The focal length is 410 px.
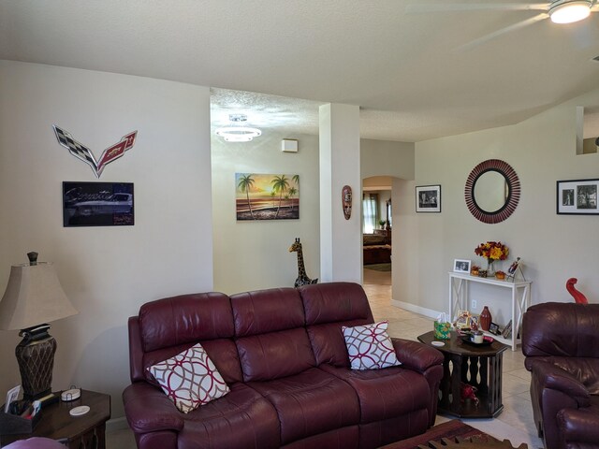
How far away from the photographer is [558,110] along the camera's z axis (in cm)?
439

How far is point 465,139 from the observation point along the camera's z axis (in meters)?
5.56

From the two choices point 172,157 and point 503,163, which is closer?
point 172,157

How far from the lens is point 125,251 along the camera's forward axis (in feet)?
10.0

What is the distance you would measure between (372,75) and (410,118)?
5.31ft

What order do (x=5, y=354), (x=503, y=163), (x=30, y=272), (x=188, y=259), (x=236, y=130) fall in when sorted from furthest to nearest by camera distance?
1. (x=503, y=163)
2. (x=236, y=130)
3. (x=188, y=259)
4. (x=5, y=354)
5. (x=30, y=272)

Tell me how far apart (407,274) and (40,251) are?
5.12 m

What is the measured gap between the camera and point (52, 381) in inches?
111

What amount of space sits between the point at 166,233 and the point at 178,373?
1.14 meters

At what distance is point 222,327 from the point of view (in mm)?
2914

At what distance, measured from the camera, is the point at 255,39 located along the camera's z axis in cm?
245

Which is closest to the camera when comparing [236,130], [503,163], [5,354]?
[5,354]

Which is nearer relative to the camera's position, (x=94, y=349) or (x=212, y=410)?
(x=212, y=410)

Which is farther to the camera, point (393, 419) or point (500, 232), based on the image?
point (500, 232)

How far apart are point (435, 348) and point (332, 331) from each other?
0.80 meters

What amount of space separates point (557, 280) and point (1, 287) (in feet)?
16.8

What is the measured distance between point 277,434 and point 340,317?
1.20m

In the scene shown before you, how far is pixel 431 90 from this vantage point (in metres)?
3.53

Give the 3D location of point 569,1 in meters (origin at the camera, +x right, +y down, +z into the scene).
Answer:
(1.26, -1.05, 1.91)

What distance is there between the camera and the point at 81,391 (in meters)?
2.47

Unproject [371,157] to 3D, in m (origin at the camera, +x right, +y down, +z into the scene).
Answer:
(1.05, -0.98, 5.98)

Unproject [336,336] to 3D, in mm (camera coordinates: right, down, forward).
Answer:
(292, 883, 3213)

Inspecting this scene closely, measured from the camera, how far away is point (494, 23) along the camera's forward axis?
7.72 ft
